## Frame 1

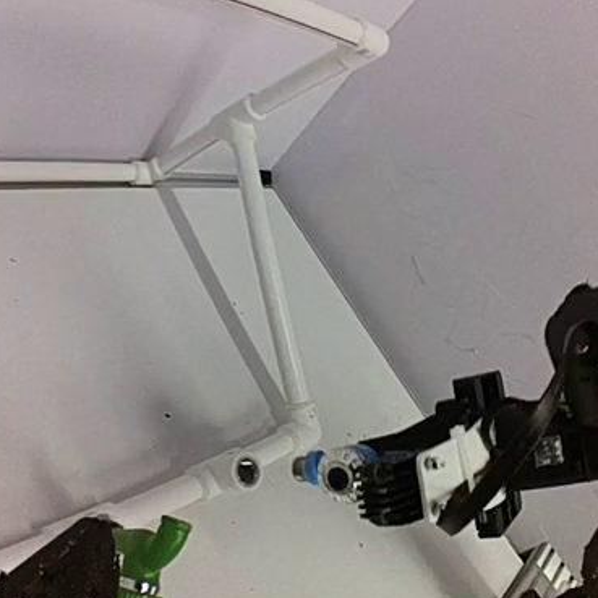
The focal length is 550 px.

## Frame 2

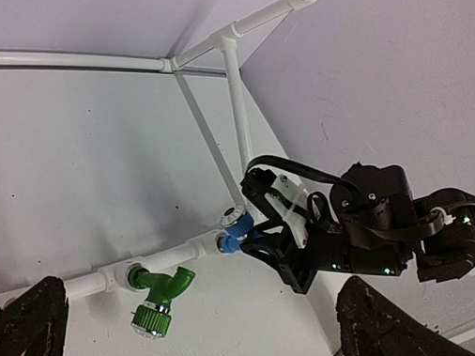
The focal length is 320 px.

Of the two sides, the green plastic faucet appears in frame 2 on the left.
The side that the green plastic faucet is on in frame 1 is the left.
